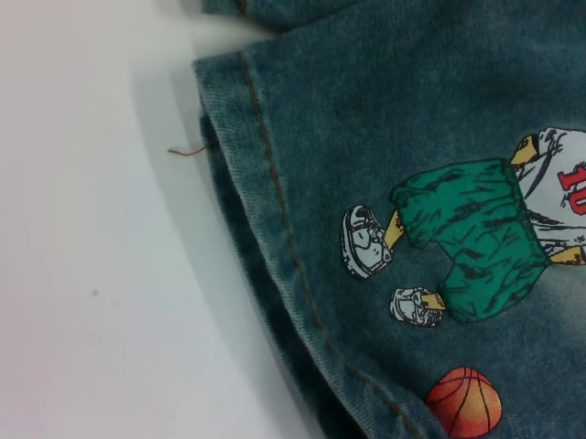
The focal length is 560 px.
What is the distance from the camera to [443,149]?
21.7 cm

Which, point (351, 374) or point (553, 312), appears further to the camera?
point (553, 312)

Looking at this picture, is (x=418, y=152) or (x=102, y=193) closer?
(x=102, y=193)

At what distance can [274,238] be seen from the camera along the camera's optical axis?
18.3 centimetres

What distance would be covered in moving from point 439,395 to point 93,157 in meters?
0.143

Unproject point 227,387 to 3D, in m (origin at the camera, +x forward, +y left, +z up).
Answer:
(0.177, 0.019, -0.052)

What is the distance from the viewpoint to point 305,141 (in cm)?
19.3

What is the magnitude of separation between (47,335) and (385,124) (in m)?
0.134

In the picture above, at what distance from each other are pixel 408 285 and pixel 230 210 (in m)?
0.072

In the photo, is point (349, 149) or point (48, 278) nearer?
point (48, 278)

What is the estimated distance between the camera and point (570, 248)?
0.755 feet

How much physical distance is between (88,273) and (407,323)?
11.1cm

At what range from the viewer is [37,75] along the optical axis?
170 millimetres

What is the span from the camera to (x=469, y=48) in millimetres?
211

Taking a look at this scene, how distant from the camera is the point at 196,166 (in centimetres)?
18.3

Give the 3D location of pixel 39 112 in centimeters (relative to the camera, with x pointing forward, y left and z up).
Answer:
(16.8, 7.4, 3.3)

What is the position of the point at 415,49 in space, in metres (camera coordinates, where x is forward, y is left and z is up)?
(0.207, -0.047, 0.064)

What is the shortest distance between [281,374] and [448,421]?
6.5cm

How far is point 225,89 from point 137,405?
0.334 ft

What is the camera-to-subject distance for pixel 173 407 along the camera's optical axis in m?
0.170

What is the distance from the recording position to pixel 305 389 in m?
0.185
